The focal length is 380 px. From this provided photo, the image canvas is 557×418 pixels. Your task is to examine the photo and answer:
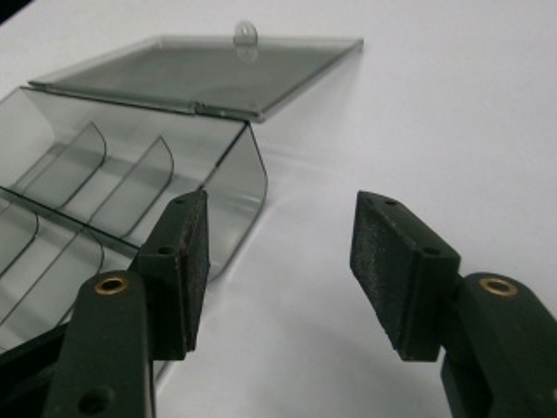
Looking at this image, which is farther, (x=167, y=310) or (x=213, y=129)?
(x=213, y=129)

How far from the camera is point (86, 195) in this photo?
0.709ft

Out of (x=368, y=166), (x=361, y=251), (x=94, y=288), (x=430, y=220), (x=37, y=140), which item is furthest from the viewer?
(x=37, y=140)

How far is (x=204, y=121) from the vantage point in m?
0.164

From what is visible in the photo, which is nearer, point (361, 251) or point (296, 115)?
point (361, 251)

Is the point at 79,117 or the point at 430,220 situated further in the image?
the point at 79,117

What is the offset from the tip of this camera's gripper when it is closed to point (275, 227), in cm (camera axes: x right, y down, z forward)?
(-0.2, 0.2, 6.1)

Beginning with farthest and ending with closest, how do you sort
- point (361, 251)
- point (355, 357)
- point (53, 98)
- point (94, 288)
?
point (53, 98) → point (355, 357) → point (361, 251) → point (94, 288)

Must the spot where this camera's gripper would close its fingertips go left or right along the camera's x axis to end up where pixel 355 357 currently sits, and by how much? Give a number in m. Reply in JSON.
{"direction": "right", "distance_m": 0.026}

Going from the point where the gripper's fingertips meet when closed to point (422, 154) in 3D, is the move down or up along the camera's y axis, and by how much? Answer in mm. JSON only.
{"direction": "up", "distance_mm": 32}

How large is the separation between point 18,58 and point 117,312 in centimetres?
45.1

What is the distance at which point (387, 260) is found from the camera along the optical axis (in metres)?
0.086

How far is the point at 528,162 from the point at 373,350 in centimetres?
10.4

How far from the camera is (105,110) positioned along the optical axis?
19.9 centimetres

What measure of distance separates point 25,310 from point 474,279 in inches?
7.63

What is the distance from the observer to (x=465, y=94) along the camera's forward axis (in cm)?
19.8

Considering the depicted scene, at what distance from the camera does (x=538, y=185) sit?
0.519 ft

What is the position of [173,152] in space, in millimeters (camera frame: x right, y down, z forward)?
(-57, -30, 199)

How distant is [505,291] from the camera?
7.0cm

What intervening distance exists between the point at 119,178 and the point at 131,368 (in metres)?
0.189

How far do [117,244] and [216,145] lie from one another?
0.065 m

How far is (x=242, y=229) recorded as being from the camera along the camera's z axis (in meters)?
0.168

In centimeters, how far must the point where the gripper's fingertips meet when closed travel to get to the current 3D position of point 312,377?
5.7

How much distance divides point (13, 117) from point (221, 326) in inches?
7.83

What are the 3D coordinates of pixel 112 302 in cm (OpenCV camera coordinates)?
(-2.9, 1.6, 6.4)

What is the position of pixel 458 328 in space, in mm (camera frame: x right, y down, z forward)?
(33, 22, 71)

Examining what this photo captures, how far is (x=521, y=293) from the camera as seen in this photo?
0.069 m
